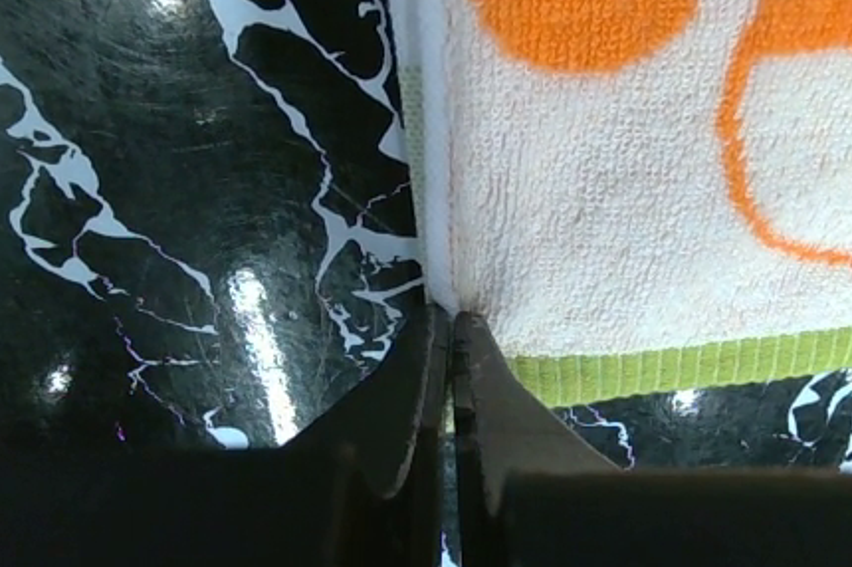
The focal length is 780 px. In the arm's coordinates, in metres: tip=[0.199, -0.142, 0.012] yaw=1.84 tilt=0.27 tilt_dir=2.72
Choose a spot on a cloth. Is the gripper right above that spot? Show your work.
Cloth: pixel (744, 10)
Going straight down, the gripper lands at: (448, 312)
Offset right in the image ≈ 0.042 m
Offset up in the image ≈ 0.064 m
Image right, in the arm's axes = (cos(yaw), sin(yaw)) = (cos(1.84), sin(1.84)) = (-0.266, 0.964)
Image up, in the arm's axes = (-sin(yaw), cos(yaw)) = (-0.964, -0.266)
Move = offset right × image right + offset up × image up = 0.042 × (-0.266, 0.964) + 0.064 × (-0.964, -0.266) = (-0.073, 0.023) m
Target = tip + move = (0.199, -0.142) + (-0.073, 0.023) = (0.126, -0.119) m
Length of the move = √((-0.073)² + 0.023²) = 0.077 m
Lined up (within 0.02 m)? 0.077 ≥ 0.02, so no
